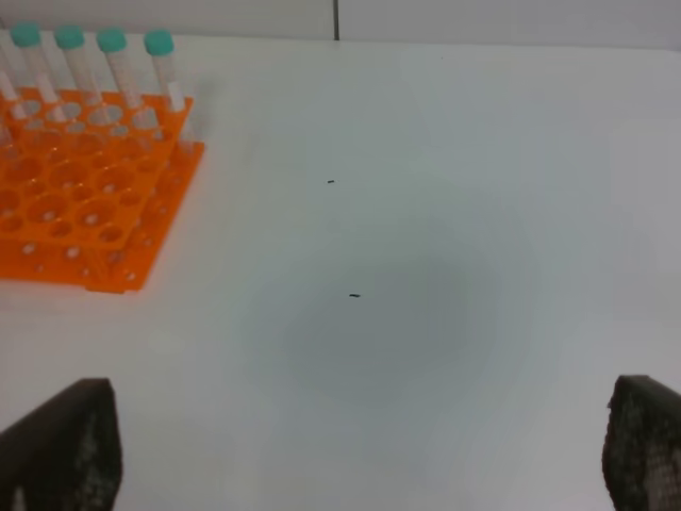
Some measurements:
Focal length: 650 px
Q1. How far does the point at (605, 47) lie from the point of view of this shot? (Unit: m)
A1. 0.672

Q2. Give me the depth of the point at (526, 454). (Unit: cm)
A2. 39.2

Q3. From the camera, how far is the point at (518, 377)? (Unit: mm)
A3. 426

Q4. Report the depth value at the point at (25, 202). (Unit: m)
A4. 0.468

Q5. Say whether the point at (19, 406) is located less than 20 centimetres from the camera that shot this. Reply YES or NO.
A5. NO

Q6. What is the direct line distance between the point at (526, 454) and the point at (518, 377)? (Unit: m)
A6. 0.052

